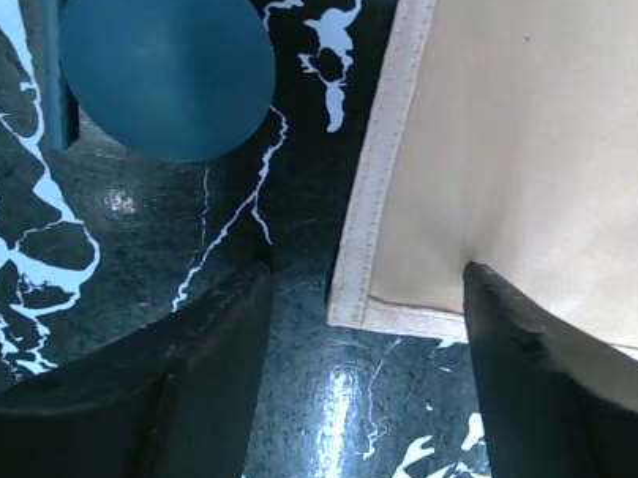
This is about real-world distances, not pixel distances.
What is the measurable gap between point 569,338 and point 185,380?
5.9cm

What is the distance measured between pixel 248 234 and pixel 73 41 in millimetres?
56

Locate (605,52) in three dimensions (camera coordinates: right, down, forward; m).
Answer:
(0.063, -0.041, 0.129)

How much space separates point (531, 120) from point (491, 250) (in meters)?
0.03

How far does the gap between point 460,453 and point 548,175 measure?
9.1cm

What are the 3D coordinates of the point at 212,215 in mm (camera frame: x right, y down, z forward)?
(-24, -6, 146)

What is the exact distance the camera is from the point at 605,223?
149 mm

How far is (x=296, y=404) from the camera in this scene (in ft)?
0.57

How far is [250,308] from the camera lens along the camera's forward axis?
0.13m

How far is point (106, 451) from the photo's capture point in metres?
0.06

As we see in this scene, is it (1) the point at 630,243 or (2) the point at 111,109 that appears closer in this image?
(2) the point at 111,109

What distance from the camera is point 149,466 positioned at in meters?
0.07

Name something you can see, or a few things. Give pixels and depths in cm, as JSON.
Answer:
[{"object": "dark blue spoon", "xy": [166, 54], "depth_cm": 11.9}, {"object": "napkin", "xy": [624, 85], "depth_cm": 13.2}]

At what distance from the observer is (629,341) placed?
166 mm

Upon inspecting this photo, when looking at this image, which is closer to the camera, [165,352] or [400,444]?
[165,352]

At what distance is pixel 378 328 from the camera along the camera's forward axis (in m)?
0.16

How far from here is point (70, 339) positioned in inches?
6.38
